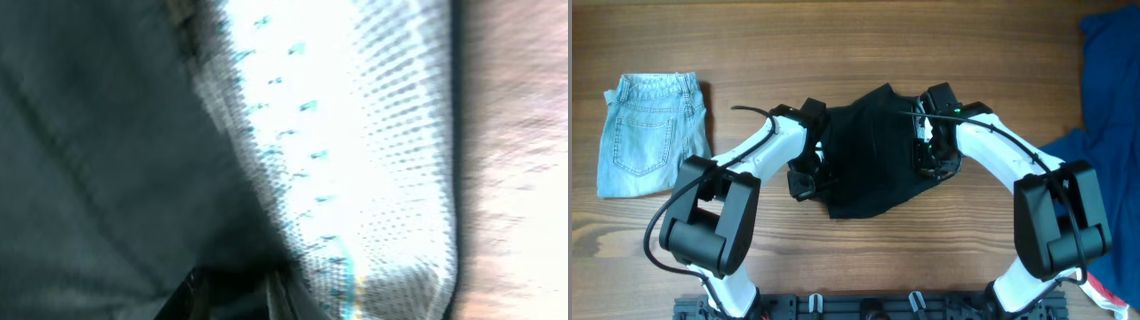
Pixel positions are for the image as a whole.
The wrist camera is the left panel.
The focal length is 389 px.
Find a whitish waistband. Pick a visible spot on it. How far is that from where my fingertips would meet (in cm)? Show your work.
Where the fingertips would meet: at (249, 285), depth ≈ 9.5 cm
Whitish waistband: at (351, 108), depth ≈ 8.4 cm
Ahead = object depth - fingertip depth = 8.4 - 9.5 = -1.1 cm
Right of the fingertips ≈ 2.2 cm
Down from the fingertips ≈ -4.2 cm
Straight-line distance = sqrt(ahead^2 + right^2 + down^2) = sqrt((-1.1)^2 + 2.2^2 + (-4.2)^2) = 4.9 cm
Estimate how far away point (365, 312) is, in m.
0.11
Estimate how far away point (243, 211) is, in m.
0.10
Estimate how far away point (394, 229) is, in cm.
9.5
